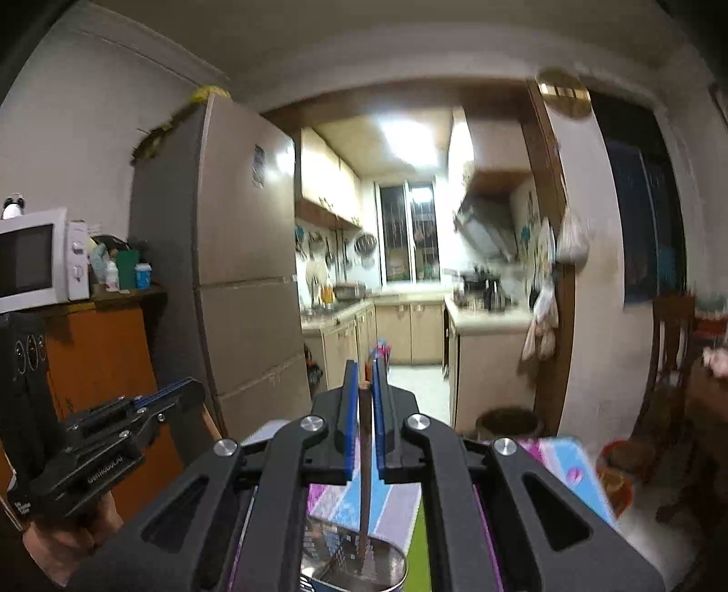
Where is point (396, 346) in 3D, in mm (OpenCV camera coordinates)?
(351, 512, 3090)

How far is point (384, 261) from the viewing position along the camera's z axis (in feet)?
11.69

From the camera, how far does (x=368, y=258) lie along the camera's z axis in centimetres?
349.1

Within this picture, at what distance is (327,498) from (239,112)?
1222 mm

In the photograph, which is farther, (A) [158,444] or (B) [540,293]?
(B) [540,293]

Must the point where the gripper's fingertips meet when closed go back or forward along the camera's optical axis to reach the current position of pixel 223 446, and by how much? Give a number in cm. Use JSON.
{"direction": "back", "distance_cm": 6.6}

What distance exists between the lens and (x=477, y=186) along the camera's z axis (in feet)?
5.60

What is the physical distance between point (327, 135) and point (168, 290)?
2005 mm

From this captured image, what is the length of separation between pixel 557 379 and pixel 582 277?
54.7cm

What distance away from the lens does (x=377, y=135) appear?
7.320 ft

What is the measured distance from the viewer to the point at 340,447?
0.235 ft

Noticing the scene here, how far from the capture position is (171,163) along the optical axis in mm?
760

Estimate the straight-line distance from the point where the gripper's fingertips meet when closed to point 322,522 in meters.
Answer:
0.23

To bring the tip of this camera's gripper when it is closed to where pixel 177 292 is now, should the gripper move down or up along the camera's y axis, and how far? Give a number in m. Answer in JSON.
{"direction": "up", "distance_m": 0.066}

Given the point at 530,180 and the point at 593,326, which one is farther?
the point at 530,180

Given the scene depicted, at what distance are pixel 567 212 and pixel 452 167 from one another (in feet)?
5.52

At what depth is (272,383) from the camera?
104.7 cm

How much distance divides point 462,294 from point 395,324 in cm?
105.7

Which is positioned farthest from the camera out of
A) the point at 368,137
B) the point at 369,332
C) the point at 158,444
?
the point at 369,332

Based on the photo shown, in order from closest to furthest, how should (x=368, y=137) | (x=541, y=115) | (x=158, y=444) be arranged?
(x=158, y=444), (x=541, y=115), (x=368, y=137)

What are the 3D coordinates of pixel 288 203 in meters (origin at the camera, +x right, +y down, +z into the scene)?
(-0.356, -0.449, 1.196)

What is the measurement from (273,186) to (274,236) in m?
0.22

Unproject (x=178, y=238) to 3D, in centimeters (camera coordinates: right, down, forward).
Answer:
(-62.6, -20.7, 76.3)

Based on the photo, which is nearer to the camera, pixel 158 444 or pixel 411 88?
pixel 158 444

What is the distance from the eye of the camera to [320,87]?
4.042 feet

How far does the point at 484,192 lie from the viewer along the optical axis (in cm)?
183.1

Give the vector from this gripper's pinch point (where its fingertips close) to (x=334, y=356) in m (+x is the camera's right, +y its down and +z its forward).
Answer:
(-0.216, 0.341, 1.748)
